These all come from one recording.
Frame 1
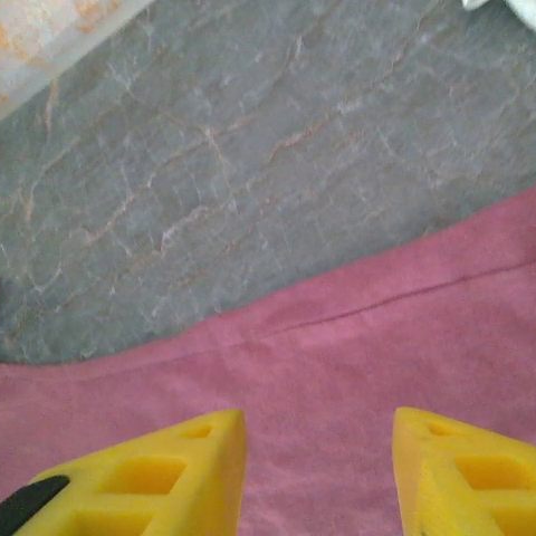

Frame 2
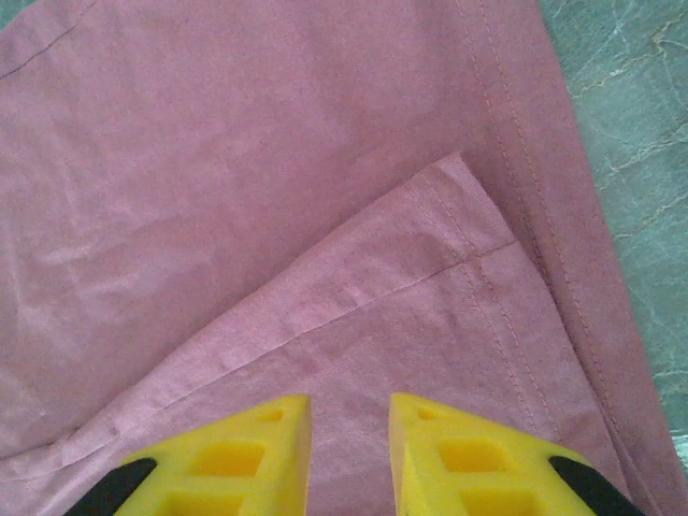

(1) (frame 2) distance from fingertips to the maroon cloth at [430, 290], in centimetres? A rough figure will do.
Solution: 6 cm
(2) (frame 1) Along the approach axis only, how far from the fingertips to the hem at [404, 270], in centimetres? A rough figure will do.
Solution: 10 cm
